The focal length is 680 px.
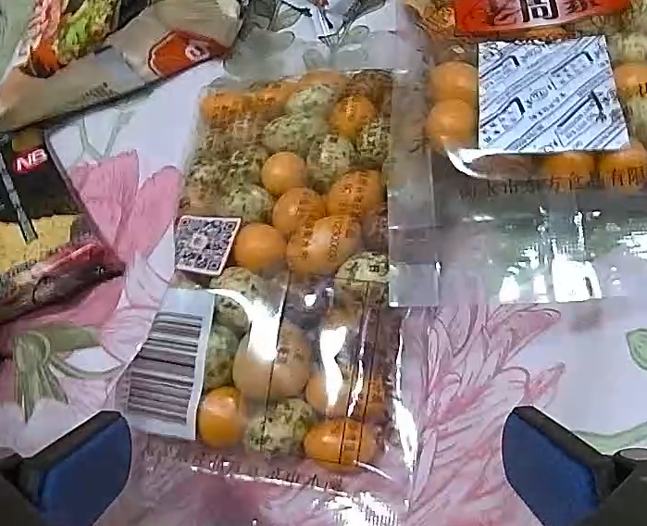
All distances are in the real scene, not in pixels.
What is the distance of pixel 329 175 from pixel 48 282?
0.11 metres

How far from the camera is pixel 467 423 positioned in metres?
0.17

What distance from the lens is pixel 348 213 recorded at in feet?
0.64

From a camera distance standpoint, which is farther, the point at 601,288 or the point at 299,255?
the point at 299,255

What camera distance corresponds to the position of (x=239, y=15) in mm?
274

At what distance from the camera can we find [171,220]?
253 mm

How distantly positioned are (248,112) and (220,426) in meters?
0.11

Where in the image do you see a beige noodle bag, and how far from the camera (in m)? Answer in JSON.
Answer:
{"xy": [140, 4], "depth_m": 0.277}

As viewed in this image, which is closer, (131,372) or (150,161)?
(131,372)

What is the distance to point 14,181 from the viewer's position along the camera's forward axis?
0.28m

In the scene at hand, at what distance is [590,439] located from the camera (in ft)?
0.49

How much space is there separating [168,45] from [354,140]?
0.13 meters

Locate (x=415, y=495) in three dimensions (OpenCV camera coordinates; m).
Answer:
(0.023, 0.057, 0.163)

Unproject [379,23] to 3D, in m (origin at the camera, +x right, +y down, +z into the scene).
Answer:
(0.023, -0.098, 0.272)

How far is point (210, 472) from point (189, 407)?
0.064 ft

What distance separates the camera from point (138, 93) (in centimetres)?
31.1

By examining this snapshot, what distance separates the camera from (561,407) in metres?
0.16

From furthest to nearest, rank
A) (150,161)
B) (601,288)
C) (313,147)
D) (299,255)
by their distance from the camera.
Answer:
(150,161), (313,147), (299,255), (601,288)

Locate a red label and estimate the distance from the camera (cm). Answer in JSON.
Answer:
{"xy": [541, 3], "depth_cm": 20.0}
